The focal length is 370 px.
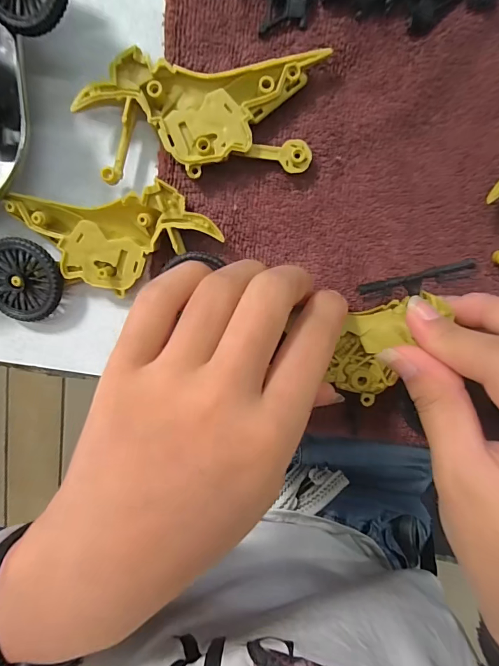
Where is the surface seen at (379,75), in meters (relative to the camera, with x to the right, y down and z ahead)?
(0.057, -0.114, 0.166)

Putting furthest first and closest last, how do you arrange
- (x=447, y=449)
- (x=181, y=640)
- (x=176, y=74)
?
(x=181, y=640) → (x=176, y=74) → (x=447, y=449)

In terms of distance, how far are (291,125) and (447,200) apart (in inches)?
3.16

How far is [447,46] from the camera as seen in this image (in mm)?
161

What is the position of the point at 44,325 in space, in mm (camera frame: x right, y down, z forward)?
(-103, -4, 187)

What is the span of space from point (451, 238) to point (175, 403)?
0.490ft

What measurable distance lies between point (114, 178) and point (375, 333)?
135 millimetres

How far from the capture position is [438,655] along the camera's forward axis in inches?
8.27

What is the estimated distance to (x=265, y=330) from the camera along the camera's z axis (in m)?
0.121

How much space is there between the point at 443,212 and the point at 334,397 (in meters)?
0.101

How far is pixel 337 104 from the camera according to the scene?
6.61 inches

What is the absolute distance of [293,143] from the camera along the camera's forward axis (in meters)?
0.166

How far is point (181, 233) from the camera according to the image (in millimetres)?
172

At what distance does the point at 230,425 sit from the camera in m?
0.114

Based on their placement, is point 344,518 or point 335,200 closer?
point 335,200

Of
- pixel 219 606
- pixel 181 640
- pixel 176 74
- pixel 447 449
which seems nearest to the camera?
pixel 447 449

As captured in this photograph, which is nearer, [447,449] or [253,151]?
[447,449]

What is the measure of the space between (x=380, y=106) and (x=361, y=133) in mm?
13

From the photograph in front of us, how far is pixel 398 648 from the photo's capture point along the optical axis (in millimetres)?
203

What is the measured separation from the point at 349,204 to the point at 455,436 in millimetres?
109

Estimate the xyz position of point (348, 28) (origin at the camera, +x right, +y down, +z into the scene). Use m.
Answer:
(0.043, -0.133, 0.163)

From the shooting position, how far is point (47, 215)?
169 millimetres
